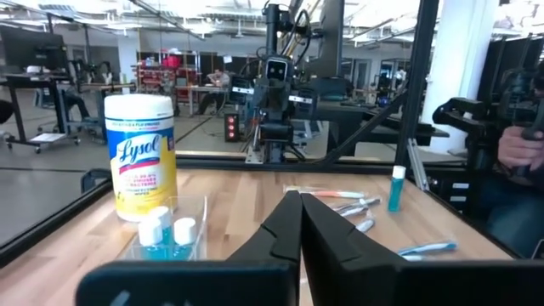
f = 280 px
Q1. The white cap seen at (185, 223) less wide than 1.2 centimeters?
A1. no

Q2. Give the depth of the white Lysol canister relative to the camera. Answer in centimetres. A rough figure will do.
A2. approx. 44 centimeters

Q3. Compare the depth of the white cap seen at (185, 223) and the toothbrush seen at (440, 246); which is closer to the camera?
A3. the white cap

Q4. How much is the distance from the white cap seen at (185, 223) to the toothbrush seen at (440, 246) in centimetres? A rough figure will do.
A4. approx. 40 centimeters

